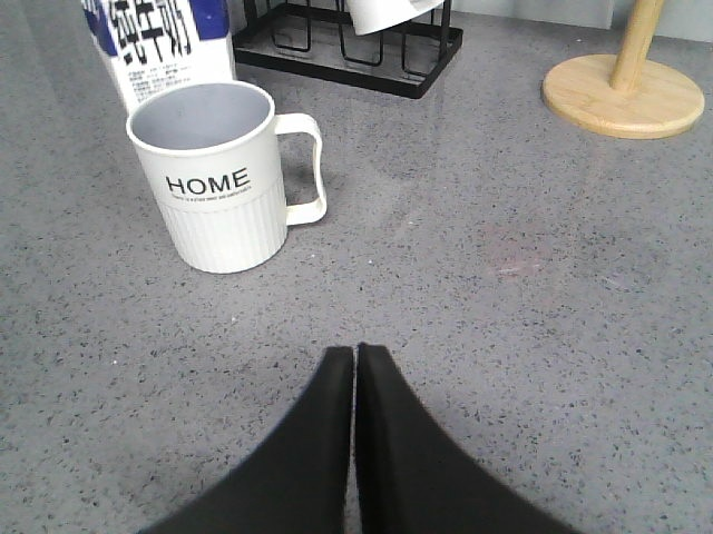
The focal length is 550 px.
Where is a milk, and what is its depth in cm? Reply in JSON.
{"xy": [157, 45], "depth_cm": 36.6}
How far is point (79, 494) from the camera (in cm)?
25.9
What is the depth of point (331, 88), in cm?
52.7
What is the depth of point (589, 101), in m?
0.480
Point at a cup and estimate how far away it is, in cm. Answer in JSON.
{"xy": [220, 178], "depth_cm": 30.0}
